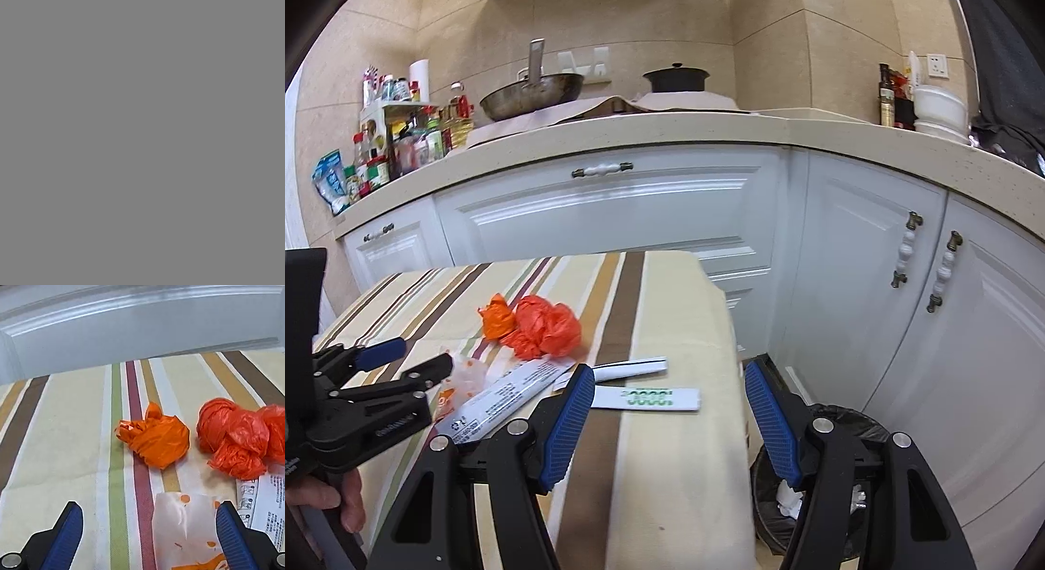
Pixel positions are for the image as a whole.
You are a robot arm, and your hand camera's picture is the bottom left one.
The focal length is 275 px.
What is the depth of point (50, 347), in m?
0.46
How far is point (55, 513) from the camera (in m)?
0.19
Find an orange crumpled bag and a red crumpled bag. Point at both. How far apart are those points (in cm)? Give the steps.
Orange crumpled bag: at (156, 440), depth ≈ 19.9 cm
Red crumpled bag: at (252, 436), depth ≈ 18.0 cm
Gap in the image plane ≈ 6.5 cm
Depth gap = 19.9 - 18.0 = 1.9 cm
Total distance = √(gap in the image plane² + depth gap²) = √(6.5² + 1.9²) = 6.8 cm
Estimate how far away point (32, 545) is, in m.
0.08
